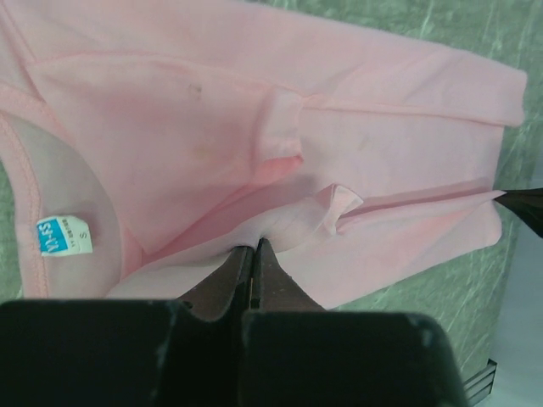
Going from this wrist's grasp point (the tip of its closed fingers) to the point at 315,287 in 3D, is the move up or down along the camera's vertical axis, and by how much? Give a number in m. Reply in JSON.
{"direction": "down", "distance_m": 0.066}

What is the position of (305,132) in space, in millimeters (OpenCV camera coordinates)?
(30, -63, 287)

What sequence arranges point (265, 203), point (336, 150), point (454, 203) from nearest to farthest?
1. point (265, 203)
2. point (336, 150)
3. point (454, 203)

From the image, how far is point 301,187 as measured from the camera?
300mm

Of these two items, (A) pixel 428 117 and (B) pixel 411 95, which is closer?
(B) pixel 411 95

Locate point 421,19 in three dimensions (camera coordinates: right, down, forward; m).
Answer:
(0.154, -0.191, 0.336)

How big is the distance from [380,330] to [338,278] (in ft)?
1.117

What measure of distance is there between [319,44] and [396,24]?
0.330 feet

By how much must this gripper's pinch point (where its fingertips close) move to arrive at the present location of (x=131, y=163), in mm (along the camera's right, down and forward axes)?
(-85, -46, 68)

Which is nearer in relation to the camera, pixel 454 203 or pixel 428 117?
pixel 428 117

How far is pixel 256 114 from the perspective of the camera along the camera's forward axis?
0.259 meters

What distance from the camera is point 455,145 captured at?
419 millimetres

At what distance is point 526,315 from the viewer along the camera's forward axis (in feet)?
2.035

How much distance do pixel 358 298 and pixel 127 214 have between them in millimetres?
274

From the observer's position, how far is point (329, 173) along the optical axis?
313mm

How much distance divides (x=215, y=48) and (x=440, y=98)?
0.280 metres

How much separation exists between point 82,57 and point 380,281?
1.199ft

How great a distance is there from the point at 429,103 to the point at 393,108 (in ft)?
0.210

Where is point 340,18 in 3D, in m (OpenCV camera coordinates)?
(0.060, -0.161, 0.282)

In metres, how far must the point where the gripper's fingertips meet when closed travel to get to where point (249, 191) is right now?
0.130

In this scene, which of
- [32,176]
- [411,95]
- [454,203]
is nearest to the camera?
[32,176]

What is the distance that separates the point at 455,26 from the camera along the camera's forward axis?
367 millimetres

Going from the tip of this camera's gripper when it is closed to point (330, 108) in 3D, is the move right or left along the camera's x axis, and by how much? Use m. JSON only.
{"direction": "right", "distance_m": 0.060}

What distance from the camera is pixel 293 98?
10.76 inches

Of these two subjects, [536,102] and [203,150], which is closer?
[203,150]

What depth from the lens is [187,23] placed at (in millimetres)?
217

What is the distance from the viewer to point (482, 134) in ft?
1.472
